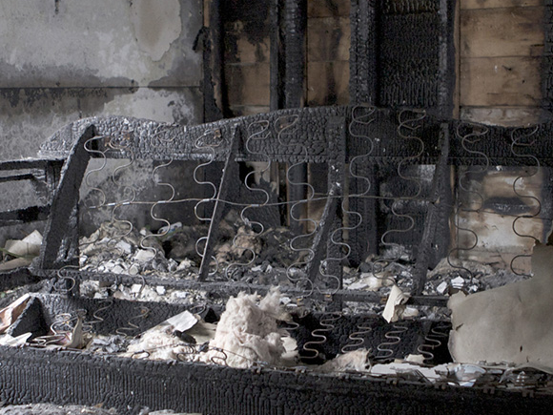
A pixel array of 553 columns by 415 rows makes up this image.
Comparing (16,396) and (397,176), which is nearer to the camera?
(16,396)

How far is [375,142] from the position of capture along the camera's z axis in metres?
3.68

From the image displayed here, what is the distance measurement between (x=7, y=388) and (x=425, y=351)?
1608 mm

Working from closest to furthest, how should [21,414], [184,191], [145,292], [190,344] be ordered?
1. [21,414]
2. [190,344]
3. [145,292]
4. [184,191]

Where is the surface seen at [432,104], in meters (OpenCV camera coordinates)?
(1.04, -0.68, 5.93)

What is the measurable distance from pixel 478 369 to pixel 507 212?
2889 mm

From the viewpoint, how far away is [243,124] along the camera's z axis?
392cm

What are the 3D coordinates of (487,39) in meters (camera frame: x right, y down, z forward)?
(1.37, -1.09, 5.79)

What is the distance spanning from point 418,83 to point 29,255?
2.80m

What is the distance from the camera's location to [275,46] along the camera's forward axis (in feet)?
21.0

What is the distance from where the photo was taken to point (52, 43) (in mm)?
5858

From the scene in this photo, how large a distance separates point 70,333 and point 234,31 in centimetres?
341

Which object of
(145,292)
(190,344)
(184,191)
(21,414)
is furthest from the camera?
(184,191)

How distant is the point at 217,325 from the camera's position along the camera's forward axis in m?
3.53

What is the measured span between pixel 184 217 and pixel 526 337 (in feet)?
12.6

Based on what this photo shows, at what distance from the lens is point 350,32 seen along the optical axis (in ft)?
20.0

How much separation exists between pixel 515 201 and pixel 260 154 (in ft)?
8.46

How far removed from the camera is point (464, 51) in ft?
19.2

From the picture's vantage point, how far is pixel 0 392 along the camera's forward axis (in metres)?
3.24

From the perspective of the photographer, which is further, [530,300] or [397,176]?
[397,176]

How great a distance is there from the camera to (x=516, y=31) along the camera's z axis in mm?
5701

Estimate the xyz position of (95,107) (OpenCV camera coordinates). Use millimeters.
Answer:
(-1257, -695, 6120)

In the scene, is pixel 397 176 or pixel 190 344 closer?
pixel 190 344
